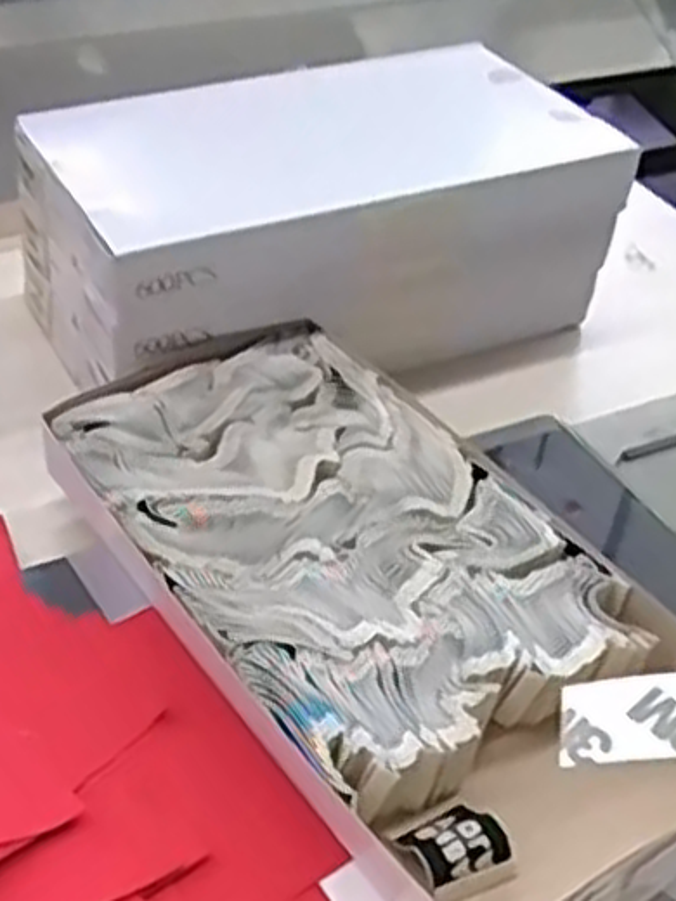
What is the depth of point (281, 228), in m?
0.615
